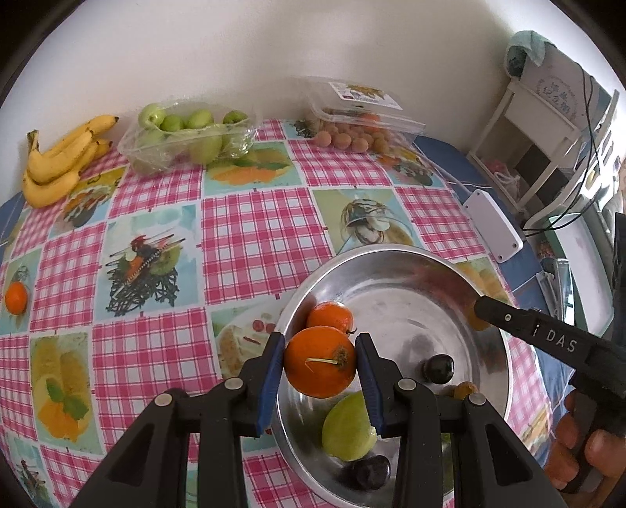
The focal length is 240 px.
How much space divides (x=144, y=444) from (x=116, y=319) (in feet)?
0.566

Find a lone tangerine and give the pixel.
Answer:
[16, 299]

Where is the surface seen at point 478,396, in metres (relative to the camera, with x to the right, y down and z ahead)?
(0.056, 0.042, 0.061)

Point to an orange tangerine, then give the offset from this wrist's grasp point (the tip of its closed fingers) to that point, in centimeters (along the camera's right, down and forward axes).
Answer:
(321,360), offset (0.2, 0.3, -3.0)

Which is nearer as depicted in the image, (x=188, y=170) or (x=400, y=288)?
(x=400, y=288)

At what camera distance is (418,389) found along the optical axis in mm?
70

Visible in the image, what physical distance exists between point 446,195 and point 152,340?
43.3 cm

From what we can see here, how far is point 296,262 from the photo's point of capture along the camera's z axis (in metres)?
0.224

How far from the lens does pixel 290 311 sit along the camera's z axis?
0.164 m

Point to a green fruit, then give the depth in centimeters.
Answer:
(346, 428), 13.2 centimeters

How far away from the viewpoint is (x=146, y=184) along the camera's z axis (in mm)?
233

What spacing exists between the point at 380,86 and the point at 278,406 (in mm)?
515

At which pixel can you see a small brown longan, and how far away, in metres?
[464, 389], 0.172 metres

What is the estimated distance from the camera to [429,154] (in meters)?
0.413

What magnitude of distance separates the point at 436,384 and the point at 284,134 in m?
0.395

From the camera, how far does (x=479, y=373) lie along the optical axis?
19.6 cm

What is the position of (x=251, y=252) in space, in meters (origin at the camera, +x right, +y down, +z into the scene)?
(-0.062, -0.021, 0.218)

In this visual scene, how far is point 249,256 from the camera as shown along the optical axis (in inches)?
8.53

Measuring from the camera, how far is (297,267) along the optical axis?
0.725 ft

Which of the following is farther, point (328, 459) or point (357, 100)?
point (357, 100)

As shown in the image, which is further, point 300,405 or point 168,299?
point 168,299

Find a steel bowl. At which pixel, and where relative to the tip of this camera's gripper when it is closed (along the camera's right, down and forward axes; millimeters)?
(391,254), offset (68, -53, 81)
